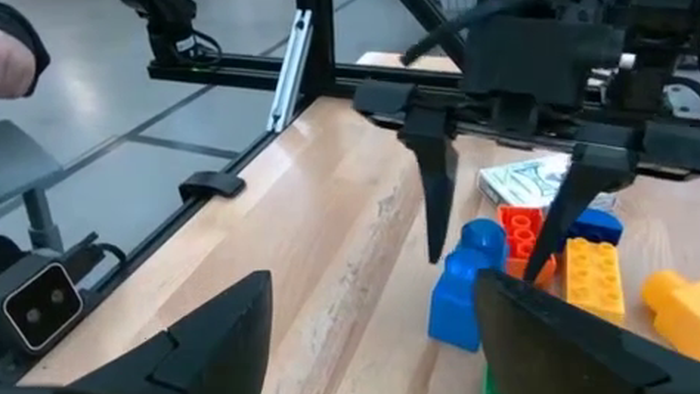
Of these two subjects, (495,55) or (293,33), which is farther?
(293,33)

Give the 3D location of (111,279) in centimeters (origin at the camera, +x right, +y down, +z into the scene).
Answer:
(-18.2, 6.3, 35.3)

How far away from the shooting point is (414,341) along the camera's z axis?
0.298 m

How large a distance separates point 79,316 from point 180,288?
0.225 feet

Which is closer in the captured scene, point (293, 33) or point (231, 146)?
point (293, 33)

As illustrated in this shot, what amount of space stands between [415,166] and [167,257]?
9.66 inches

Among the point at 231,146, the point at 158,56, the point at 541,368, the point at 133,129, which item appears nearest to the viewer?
the point at 541,368

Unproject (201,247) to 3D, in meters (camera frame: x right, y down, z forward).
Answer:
(-0.120, 0.040, 0.379)

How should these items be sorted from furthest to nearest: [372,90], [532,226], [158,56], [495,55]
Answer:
[158,56]
[532,226]
[372,90]
[495,55]

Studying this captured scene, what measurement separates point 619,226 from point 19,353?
0.398 meters

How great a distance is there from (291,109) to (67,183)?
6.063 feet

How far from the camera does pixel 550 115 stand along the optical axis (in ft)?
0.817

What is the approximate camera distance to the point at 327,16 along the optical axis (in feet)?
1.875

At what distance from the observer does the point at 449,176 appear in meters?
0.277

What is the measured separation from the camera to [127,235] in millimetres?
1690

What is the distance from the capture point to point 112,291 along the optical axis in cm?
34.1

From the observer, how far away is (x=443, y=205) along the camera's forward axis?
10.89 inches

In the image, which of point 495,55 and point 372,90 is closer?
point 495,55

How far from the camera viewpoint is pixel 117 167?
210.1 cm

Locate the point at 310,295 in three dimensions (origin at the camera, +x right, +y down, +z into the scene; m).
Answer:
(-0.028, 0.069, 0.332)

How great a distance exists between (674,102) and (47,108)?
3069 millimetres

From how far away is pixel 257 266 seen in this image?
359mm

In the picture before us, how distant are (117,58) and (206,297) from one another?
11.988 feet
